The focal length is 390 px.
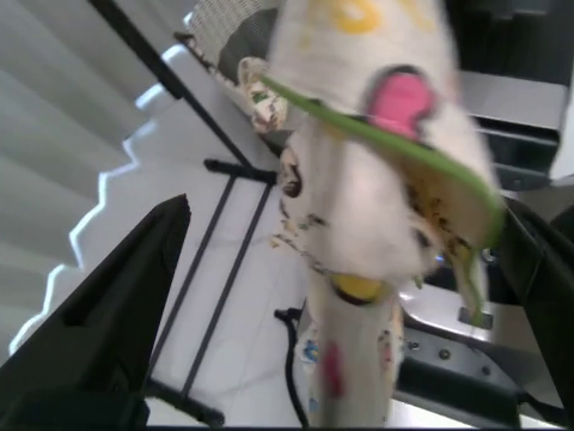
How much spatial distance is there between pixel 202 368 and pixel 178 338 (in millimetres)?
124

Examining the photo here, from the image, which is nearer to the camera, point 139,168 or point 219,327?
point 219,327

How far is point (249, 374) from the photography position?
108.7 cm

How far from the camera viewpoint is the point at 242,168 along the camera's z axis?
1320 mm

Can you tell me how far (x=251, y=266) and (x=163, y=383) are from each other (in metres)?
0.427

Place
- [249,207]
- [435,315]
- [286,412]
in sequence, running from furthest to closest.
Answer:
1. [249,207]
2. [286,412]
3. [435,315]

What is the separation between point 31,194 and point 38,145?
0.524ft

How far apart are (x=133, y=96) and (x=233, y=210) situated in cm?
63.2

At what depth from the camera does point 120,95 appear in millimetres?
1445

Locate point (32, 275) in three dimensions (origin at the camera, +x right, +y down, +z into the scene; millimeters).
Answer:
(-859, 206, 1350)

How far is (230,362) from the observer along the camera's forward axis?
111.5 cm

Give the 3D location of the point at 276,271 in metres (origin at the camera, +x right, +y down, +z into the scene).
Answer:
(-0.027, 0.169, 1.177)

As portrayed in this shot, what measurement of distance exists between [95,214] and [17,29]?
637mm

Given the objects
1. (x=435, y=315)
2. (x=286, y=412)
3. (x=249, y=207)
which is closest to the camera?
(x=435, y=315)

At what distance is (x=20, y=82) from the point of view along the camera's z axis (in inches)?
45.28

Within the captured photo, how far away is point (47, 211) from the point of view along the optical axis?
52.98 inches

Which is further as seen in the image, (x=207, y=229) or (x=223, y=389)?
(x=207, y=229)

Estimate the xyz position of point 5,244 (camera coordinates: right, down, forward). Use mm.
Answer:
(-864, 91, 1229)

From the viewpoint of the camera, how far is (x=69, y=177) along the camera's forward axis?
4.511ft

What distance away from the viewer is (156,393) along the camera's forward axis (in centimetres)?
112.5

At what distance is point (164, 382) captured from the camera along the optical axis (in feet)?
3.792

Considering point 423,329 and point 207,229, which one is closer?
point 423,329

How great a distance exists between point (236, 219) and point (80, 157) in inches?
24.18
